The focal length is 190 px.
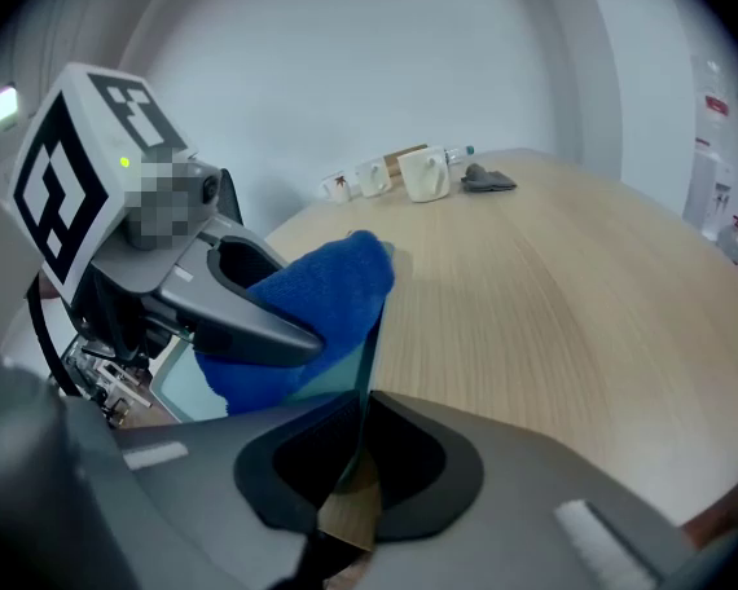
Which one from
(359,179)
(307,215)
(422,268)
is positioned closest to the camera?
(422,268)

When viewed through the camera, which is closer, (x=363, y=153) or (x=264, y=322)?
(x=264, y=322)

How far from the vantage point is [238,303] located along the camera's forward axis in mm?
87

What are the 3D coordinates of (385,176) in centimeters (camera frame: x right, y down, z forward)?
(4.1, -30.5, 45.7)

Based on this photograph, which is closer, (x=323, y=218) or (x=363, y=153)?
(x=323, y=218)

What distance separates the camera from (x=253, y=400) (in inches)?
3.96

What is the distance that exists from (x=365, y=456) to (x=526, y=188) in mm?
414

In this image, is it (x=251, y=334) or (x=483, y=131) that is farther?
(x=483, y=131)

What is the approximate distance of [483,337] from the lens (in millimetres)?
112

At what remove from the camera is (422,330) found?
0.13 m

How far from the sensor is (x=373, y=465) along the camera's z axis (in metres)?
0.10

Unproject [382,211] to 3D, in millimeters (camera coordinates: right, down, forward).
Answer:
(27, -167, 372)

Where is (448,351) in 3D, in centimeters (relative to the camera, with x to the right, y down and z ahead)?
(5.0, 3.5, 11.4)

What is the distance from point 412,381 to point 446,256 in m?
0.13

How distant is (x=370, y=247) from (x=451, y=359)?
0.08 m

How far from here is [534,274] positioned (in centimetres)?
12.9

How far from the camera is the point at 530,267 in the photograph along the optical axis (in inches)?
5.36

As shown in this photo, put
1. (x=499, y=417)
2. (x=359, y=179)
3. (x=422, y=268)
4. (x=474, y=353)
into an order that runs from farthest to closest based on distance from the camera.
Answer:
(x=359, y=179) → (x=422, y=268) → (x=474, y=353) → (x=499, y=417)

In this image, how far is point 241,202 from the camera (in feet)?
3.34

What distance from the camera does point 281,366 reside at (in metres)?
0.11

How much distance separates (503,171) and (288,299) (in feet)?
1.70

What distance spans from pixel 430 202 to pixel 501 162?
0.34 metres

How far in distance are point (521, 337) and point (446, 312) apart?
5.4cm
